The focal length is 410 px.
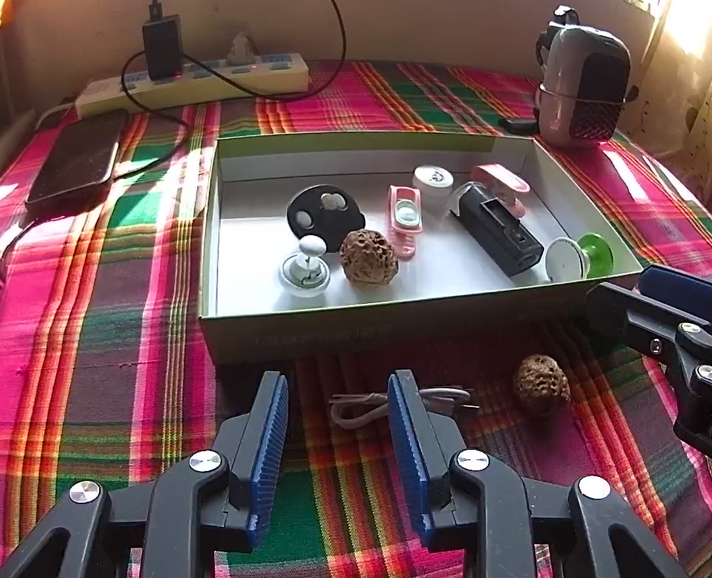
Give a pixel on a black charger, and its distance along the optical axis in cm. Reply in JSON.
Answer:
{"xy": [163, 47], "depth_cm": 33.2}

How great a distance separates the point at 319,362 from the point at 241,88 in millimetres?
310

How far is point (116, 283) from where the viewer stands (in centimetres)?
20.1

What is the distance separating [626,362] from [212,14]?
1.785 feet

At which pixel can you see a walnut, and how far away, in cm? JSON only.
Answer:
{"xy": [367, 257], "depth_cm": 19.3}

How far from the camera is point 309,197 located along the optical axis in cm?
21.9

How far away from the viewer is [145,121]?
0.339 meters

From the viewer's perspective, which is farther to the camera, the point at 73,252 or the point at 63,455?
the point at 73,252

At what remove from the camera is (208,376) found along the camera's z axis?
0.562 ft

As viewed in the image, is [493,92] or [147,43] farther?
[493,92]

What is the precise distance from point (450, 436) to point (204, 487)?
0.055 metres

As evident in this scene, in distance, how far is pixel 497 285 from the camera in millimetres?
225

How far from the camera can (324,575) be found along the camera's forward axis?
0.397ft

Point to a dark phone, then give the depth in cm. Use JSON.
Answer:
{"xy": [79, 164], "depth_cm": 25.6}

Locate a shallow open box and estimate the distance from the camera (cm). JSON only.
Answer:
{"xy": [389, 311], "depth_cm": 16.6}

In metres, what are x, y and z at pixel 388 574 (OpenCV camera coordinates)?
(0.013, 0.105, 0.123)

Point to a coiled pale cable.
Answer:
[359, 407]

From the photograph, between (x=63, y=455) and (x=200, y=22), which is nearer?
(x=63, y=455)

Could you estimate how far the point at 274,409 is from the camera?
9.8 centimetres

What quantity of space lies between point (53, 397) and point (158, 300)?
7.7 cm

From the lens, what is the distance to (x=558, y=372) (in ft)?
0.531

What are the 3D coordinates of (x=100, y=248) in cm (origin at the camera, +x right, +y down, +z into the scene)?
(-15.8, -2.4, 21.5)
